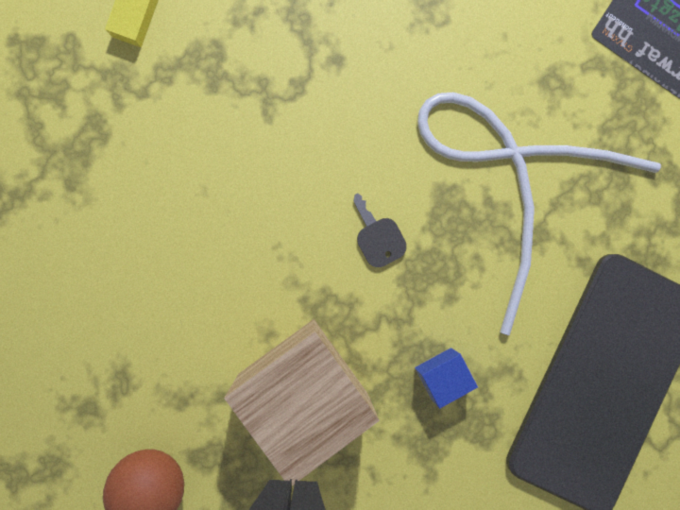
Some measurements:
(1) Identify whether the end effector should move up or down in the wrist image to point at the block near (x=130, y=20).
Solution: up
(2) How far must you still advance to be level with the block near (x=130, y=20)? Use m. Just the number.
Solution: 0.156
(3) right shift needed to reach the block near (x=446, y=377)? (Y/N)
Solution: Y.
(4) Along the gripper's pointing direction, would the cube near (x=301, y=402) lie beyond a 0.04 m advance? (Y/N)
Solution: Y.
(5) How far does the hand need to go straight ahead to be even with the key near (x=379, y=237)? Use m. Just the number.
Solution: 0.167
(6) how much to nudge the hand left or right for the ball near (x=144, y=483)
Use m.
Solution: left: 0.088
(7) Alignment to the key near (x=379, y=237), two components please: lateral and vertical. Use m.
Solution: right: 0.039; up: 0.076
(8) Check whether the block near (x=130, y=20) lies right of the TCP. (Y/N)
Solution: N.
